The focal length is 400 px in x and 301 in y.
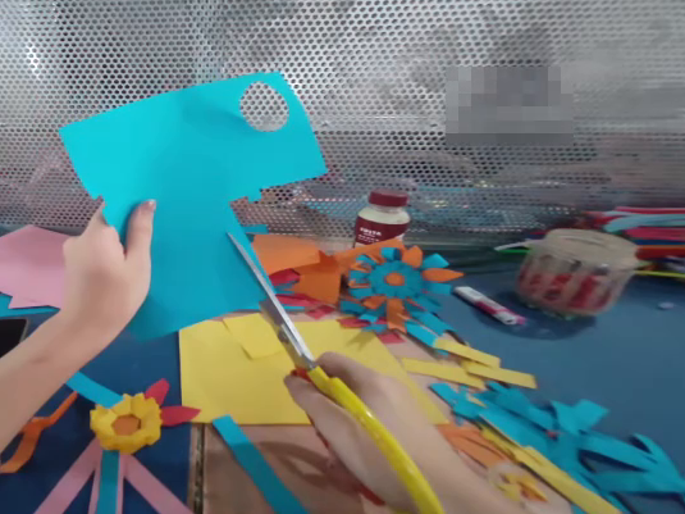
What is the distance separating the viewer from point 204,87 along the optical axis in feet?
0.831

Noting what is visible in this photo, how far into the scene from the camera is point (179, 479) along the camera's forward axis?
0.278m

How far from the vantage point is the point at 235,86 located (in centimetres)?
27.1

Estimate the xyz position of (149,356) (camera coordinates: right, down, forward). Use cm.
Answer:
(-17.6, 13.2, 37.2)

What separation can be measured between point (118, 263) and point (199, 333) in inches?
8.84

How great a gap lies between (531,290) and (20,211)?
798mm

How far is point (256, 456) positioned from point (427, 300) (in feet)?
0.999

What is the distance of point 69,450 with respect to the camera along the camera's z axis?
0.899 ft

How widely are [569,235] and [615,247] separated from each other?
0.127 ft

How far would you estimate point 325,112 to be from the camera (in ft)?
2.014

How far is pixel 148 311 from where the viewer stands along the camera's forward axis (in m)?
0.260

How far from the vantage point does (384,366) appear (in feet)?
1.500

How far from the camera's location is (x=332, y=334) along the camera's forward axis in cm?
49.0

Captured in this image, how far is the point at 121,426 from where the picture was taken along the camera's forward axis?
0.293 metres

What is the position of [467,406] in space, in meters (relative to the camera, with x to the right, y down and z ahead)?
(0.090, 0.161, 0.431)

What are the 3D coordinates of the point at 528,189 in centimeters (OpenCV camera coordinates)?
(32.7, -17.9, 96.5)

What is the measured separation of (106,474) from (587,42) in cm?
83.0
